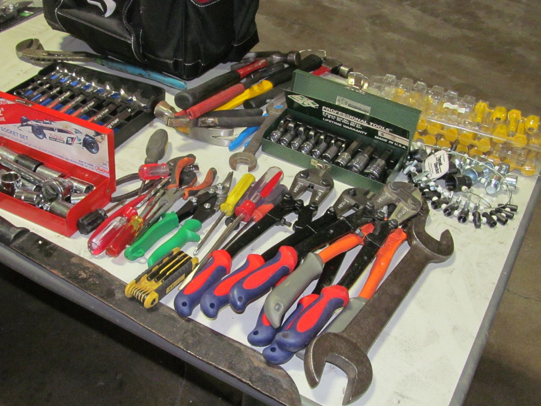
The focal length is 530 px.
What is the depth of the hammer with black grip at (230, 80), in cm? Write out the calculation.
Opposite edges: (174, 102), (296, 52)
Real span parallel to the image plane ≈ 34.2 cm
Span in pixels = √((296 − 174)² + (102 − 52)²) = 132 px
Distance from the camera = focal length × real span / span in pixels = 530 × 34.2 / 132 = 137.3 cm
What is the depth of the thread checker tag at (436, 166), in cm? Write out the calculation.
Opposite edges: (436, 152), (436, 179)
Real span parallel to the image plane ≈ 6.0 cm
Span in pixels = 179 − 152 = 27 px
Distance from the camera = focal length × real span / span in pixels = 530 × 6.0 / 27 = 117.8 cm
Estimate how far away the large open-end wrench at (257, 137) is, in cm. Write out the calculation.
Opposite edges: (284, 96), (232, 169)
Real span parallel to the image plane ≈ 21.5 cm
Span in pixels = √((284 − 232)² + (169 − 96)²) = 90 px
Distance from the camera = focal length × real span / span in pixels = 530 × 21.5 / 90 = 126.6 cm
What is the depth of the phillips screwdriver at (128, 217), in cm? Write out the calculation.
Opposite edges: (166, 177), (94, 255)
Real span parallel to the image plane ≈ 19.8 cm
Span in pixels = √((166 − 94)² + (255 − 177)²) = 106 px
Distance from the camera = focal length × real span / span in pixels = 530 × 19.8 / 106 = 99.0 cm
